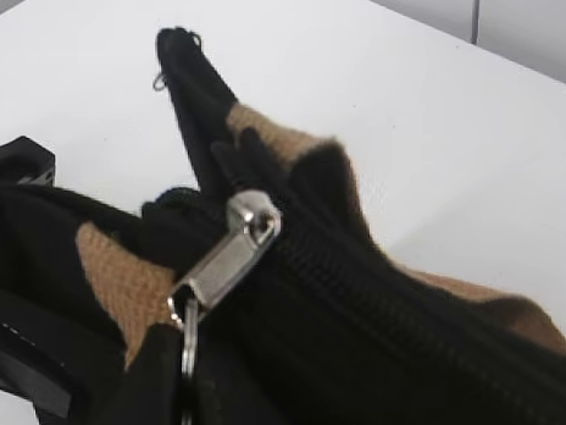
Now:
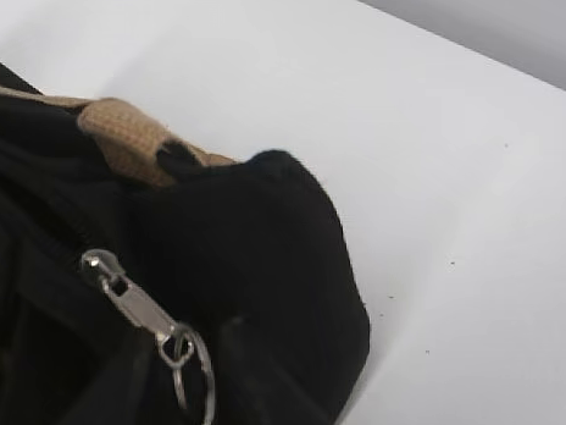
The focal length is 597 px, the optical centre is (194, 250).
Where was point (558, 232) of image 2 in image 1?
out of view
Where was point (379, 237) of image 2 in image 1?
out of view
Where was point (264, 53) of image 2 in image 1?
out of view
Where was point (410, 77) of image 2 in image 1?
out of view
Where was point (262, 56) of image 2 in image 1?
out of view
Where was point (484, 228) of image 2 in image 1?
out of view
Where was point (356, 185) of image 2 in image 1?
out of view
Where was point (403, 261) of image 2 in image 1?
out of view
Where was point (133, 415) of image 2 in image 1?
on the gripper
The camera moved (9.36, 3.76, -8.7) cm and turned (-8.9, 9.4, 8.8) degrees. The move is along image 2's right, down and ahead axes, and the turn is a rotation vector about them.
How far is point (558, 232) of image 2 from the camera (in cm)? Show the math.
Same point in image 1: out of view, so can't triangulate
Estimated depth ≈ 29.9 cm
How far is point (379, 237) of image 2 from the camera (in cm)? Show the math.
Same point in image 1: out of view, so can't triangulate
Estimated depth ≈ 31.8 cm
